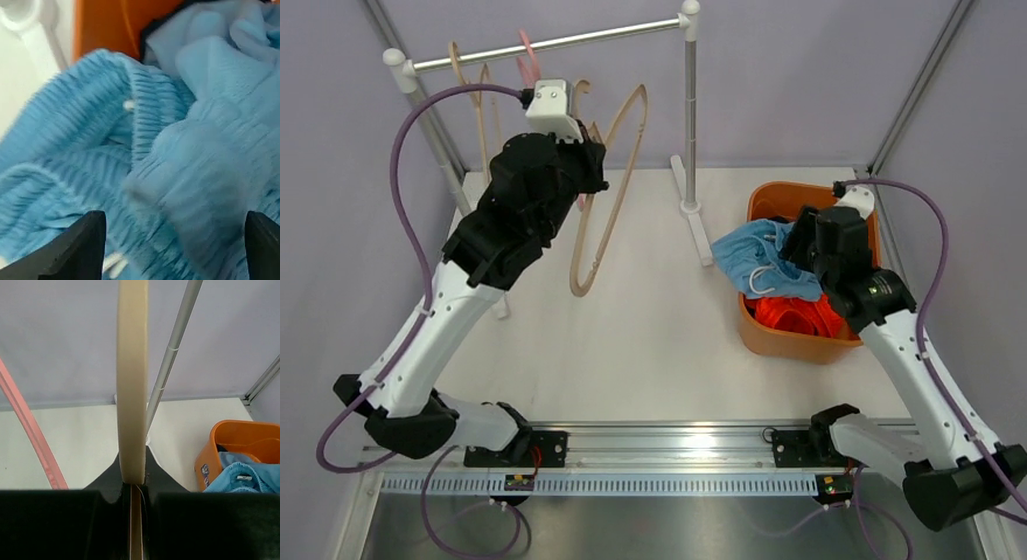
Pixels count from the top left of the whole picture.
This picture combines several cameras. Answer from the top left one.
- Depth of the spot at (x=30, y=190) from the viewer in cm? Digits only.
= 23.9
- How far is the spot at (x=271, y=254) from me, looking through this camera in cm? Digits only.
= 10.8
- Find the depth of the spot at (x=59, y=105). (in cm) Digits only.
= 25.3
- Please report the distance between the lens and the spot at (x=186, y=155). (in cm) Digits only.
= 16.3
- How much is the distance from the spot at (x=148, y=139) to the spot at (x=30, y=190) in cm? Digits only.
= 7.6
